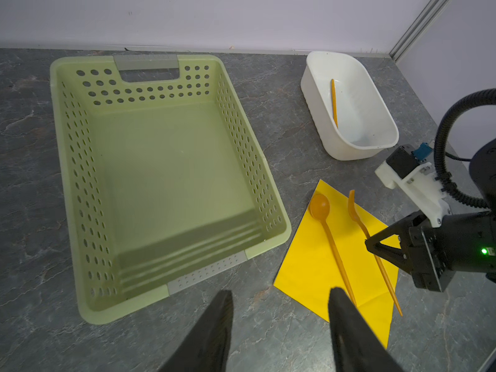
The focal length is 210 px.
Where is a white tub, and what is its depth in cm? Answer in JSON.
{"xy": [356, 151], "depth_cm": 39.6}
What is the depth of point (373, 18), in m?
0.599
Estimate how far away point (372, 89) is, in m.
0.487
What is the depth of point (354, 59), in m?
0.499
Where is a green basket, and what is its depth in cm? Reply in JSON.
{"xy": [72, 167], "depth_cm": 22.1}
